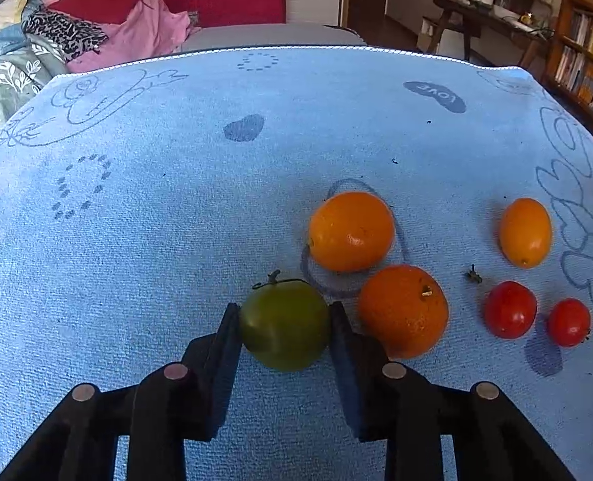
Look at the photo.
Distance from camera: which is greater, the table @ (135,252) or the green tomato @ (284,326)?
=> The table.
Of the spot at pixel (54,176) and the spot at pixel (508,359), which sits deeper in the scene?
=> The spot at pixel (54,176).
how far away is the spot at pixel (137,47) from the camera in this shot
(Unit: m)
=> 1.043 m.
